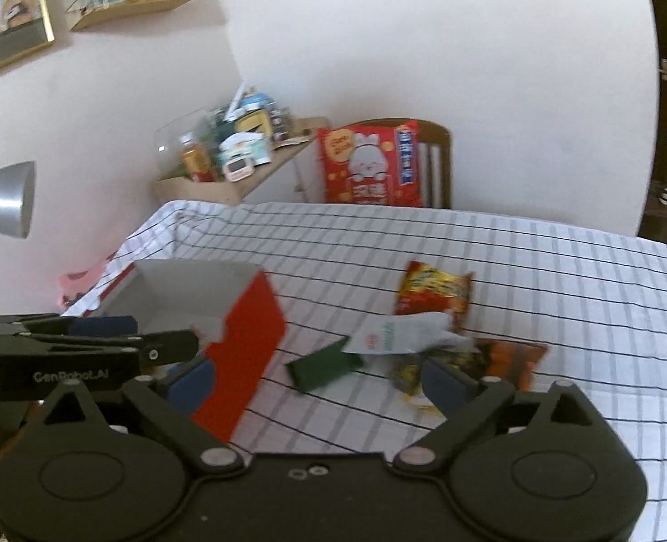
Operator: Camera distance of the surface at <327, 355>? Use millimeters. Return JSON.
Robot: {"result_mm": 396}
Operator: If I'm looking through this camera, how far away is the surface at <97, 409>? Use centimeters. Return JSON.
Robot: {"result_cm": 6.2}
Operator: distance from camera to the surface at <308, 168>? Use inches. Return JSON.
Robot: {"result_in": 44.0}
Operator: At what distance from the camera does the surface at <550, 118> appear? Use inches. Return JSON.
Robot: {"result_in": 34.3}
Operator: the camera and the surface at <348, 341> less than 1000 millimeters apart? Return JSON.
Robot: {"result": true}
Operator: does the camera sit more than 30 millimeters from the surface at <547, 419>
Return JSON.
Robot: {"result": true}
